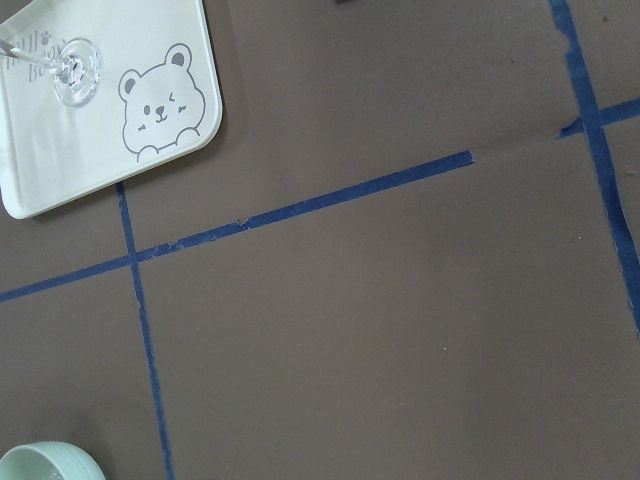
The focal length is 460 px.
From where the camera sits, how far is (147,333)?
1.446 ft

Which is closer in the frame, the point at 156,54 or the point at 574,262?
the point at 574,262

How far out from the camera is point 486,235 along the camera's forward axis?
0.308 meters

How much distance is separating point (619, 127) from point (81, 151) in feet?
1.544

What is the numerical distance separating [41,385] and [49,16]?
0.403 metres

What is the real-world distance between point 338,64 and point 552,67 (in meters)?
0.149

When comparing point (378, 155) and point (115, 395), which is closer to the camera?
point (378, 155)

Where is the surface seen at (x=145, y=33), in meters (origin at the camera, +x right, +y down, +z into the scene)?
(-0.167, -0.194, 0.438)

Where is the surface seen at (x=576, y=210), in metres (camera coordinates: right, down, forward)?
(0.157, -0.017, 0.285)

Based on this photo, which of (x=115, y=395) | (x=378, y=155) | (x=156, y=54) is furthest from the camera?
(x=115, y=395)

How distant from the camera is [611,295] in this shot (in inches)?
10.89

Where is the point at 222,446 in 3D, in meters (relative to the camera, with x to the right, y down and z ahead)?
(-0.086, 0.181, 0.402)

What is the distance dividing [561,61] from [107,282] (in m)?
0.433

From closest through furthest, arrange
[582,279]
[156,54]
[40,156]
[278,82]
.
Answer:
[582,279] → [278,82] → [156,54] → [40,156]

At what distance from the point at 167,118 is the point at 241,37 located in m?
0.100

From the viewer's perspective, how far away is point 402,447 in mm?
333

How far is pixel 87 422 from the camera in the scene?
0.477 m

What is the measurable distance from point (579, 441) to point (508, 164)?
178mm

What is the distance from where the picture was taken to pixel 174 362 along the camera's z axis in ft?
1.397

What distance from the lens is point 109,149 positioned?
45.8cm

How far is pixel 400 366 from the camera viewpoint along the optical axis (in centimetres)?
33.3

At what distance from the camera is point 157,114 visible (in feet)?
1.411

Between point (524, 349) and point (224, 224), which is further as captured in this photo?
point (224, 224)
